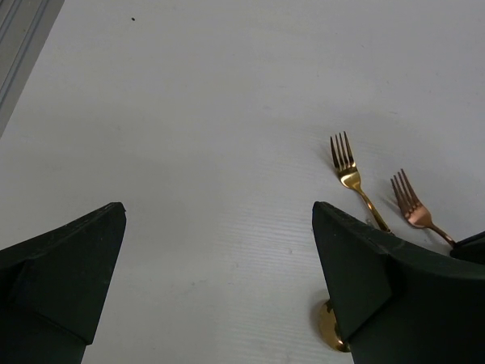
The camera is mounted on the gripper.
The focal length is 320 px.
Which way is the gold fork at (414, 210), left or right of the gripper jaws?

right

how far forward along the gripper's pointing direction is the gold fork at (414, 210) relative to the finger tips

8.6 cm

